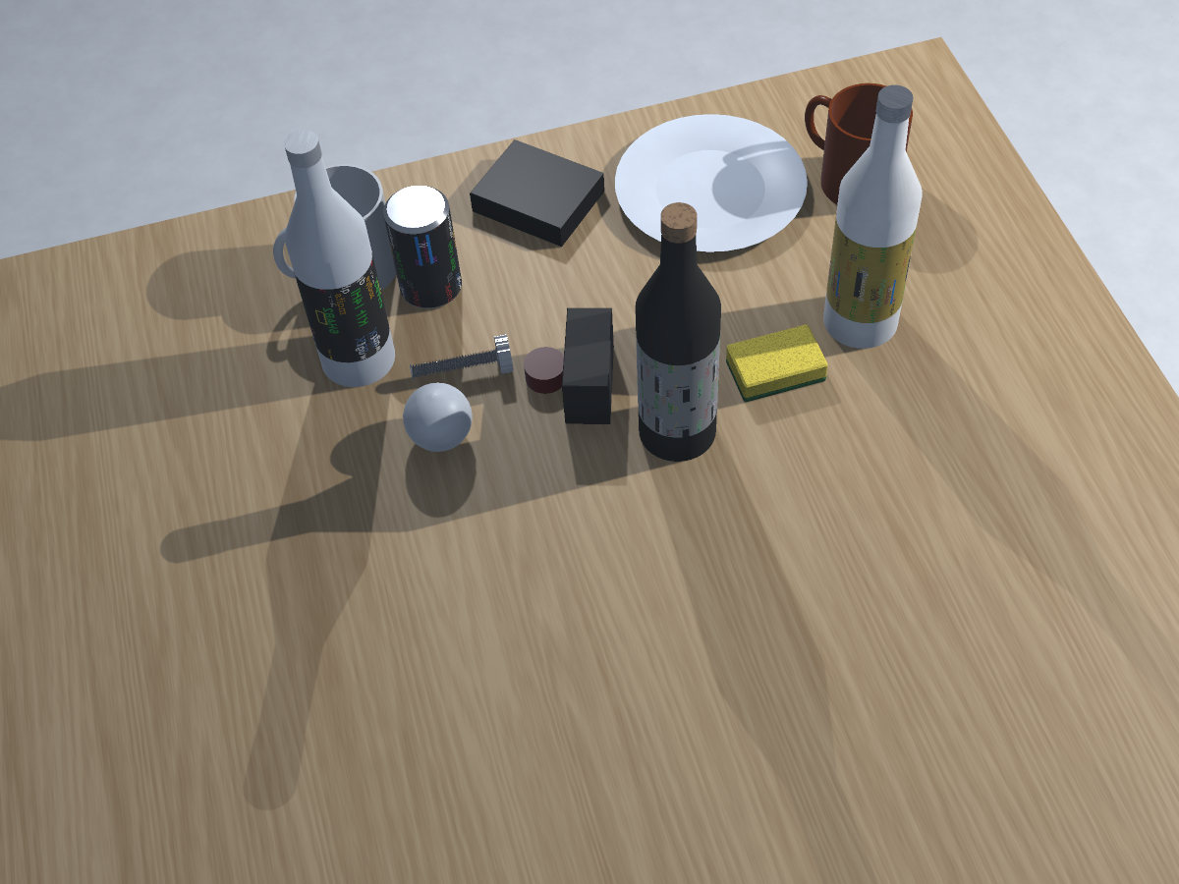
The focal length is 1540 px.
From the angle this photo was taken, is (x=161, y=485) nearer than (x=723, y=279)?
Yes

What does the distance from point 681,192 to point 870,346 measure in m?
0.29

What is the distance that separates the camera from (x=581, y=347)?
4.903 ft

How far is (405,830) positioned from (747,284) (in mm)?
672

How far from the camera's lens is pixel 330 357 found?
4.997 feet

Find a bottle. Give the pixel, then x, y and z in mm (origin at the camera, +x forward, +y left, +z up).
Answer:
(874, 232), at (1419, -264, 194)

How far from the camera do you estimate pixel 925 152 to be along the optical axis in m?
1.71

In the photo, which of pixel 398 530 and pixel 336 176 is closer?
pixel 398 530

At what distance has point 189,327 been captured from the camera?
161.2 cm

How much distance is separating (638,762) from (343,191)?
688 millimetres

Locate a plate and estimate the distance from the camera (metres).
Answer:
(713, 178), 1.700 metres

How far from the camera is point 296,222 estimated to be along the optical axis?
4.572 feet

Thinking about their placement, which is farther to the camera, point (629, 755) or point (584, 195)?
point (584, 195)

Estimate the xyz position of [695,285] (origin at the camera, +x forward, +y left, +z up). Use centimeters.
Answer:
(131.3, -9.0, 13.4)

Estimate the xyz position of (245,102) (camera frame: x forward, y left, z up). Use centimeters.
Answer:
(278.2, 62.4, 61.5)

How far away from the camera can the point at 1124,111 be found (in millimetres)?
2672

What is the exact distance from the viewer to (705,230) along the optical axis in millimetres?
1653

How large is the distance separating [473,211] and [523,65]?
3.938ft

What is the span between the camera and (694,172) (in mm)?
1706
